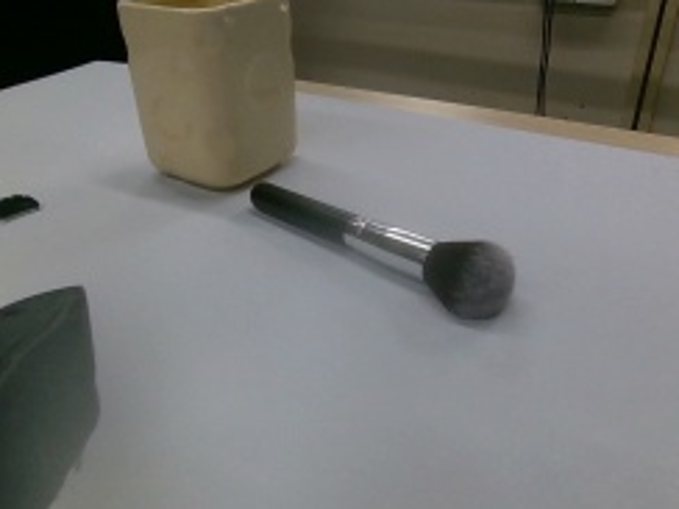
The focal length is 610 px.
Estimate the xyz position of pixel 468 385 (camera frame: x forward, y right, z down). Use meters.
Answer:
(0.227, 0.049, 0.049)

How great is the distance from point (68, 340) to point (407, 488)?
13.8cm

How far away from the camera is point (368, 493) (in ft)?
0.62

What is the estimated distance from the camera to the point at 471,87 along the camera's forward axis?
1562mm

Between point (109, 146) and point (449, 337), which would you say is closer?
point (449, 337)

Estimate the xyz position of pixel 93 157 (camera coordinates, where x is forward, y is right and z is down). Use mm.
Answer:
(436, -178, -70)

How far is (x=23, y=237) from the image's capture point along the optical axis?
33.7 centimetres

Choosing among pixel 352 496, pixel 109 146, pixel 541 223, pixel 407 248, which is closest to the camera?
pixel 352 496

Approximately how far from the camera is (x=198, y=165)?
1.212 ft

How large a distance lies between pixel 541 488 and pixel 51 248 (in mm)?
270

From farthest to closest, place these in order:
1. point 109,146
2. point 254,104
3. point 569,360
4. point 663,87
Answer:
point 663,87
point 109,146
point 254,104
point 569,360

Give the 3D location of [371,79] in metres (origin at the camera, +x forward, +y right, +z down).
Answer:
(1.701, 0.089, -0.489)

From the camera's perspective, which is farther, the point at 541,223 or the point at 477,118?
the point at 477,118

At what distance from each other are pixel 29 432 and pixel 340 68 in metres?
1.76

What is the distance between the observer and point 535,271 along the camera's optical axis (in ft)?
0.96

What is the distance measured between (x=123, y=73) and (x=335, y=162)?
342mm

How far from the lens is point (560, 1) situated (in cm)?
136.3

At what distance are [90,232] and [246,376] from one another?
0.16 metres

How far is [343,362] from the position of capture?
0.789 ft

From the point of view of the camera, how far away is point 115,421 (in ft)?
0.71

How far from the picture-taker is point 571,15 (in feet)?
4.49

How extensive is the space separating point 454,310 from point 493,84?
1.39 metres

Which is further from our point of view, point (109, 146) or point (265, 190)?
point (109, 146)
